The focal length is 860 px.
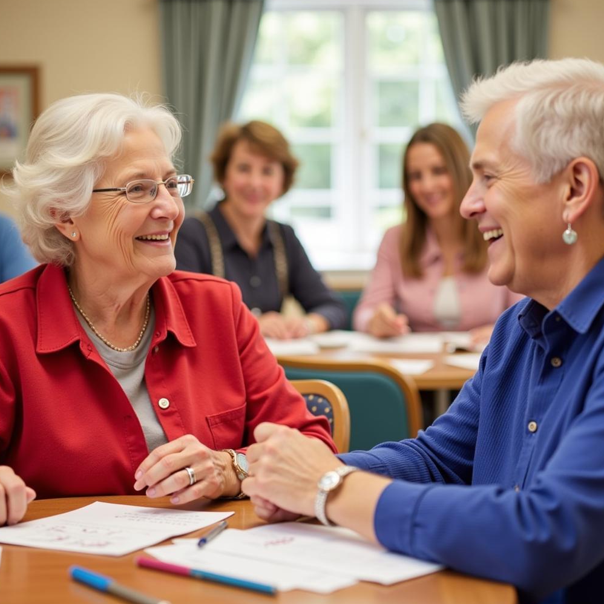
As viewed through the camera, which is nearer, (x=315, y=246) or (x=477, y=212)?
(x=477, y=212)

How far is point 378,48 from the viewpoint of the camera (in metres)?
5.96

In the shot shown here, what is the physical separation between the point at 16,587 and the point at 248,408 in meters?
0.77

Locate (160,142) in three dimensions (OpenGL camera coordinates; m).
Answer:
(-0.30, 0.34, -1.81)

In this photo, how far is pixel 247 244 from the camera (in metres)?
3.97

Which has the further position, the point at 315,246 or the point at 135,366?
the point at 315,246

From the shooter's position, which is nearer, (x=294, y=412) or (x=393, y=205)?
(x=294, y=412)

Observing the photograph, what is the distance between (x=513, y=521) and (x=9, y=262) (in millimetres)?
2605

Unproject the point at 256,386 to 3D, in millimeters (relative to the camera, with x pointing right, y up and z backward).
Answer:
(-94, -174, -1777)

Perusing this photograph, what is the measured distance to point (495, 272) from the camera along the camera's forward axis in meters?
1.34

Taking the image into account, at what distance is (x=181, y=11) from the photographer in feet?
18.3

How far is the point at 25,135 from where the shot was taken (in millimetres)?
5795

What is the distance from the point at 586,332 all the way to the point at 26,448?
100cm

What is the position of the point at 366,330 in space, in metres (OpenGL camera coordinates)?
(0.28, -0.13, -3.78)

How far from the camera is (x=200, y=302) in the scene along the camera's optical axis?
183 cm

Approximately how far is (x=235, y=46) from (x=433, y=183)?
7.76 ft

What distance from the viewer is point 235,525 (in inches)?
50.9

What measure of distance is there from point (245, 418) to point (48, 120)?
28.4 inches

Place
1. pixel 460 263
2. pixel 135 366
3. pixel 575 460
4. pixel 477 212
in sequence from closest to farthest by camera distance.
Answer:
pixel 575 460, pixel 477 212, pixel 135 366, pixel 460 263

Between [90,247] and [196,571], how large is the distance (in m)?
0.90

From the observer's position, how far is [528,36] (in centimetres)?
569

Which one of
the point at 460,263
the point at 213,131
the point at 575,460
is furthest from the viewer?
the point at 213,131

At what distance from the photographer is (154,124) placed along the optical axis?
5.92ft
